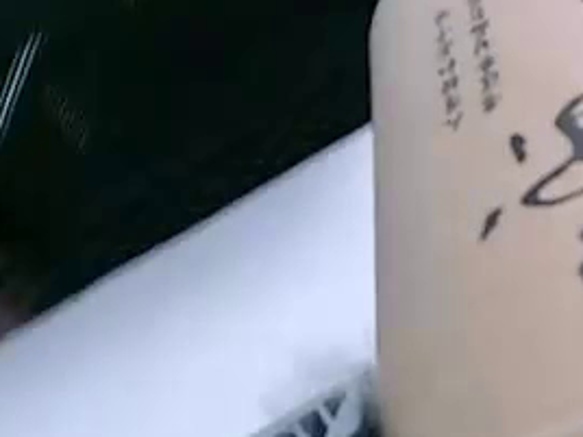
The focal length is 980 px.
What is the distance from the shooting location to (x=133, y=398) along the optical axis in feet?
1.493

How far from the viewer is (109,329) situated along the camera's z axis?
0.493 m

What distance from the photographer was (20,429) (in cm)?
47.7

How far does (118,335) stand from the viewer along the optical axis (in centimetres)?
48.7

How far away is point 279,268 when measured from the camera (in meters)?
0.466

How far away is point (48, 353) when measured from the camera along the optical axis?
502 mm

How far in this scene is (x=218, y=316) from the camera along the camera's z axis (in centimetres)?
46.5

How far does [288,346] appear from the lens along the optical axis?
432mm

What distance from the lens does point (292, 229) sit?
18.89 inches
